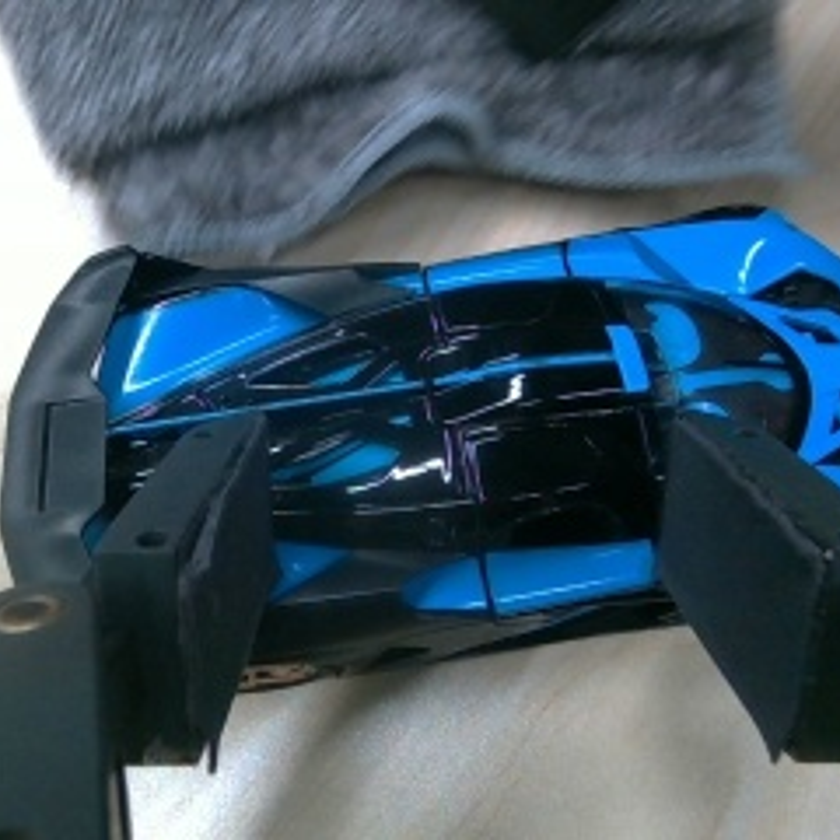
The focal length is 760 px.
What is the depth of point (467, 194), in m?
0.172
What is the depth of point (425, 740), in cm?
11.9
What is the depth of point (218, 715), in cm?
7.5
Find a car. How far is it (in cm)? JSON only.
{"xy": [470, 386], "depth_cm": 12.0}
